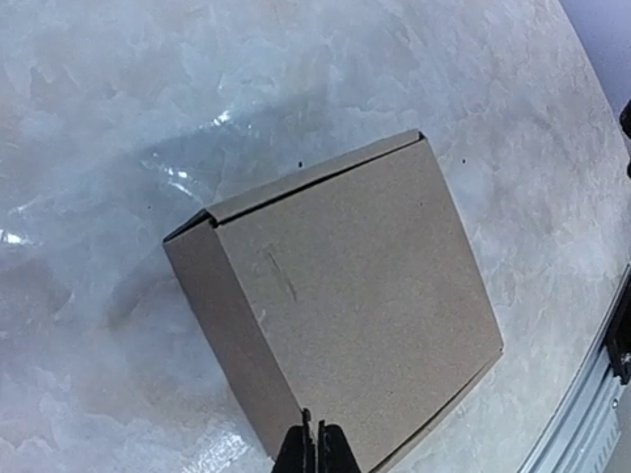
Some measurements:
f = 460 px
| distance, fingertips to the box at [331, 283] (mm) | 64 |
